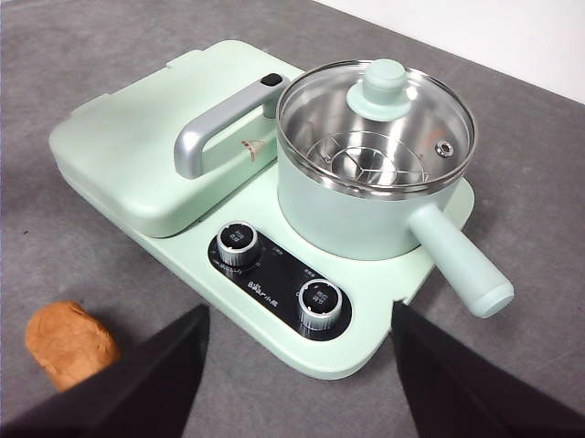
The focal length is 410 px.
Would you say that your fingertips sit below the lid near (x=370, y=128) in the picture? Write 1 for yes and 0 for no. 1
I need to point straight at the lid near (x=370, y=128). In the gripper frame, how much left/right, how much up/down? Right: 2.1in, then up: 0.9in
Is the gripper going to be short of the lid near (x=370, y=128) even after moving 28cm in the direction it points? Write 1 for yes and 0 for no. 0
